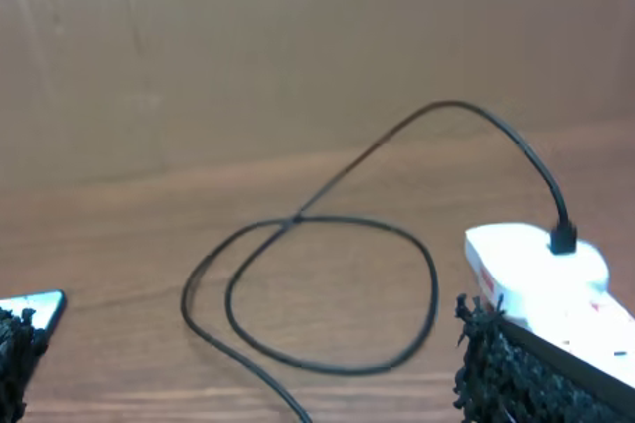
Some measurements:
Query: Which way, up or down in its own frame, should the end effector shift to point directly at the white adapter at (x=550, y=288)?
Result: down
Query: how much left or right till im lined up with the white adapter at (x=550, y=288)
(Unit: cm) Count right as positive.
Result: 18.1
